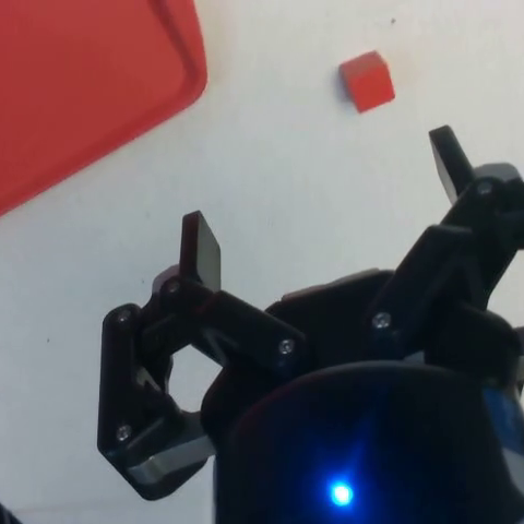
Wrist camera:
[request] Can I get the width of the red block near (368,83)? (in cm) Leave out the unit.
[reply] 3.1
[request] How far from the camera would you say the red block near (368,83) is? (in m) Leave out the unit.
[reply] 0.480
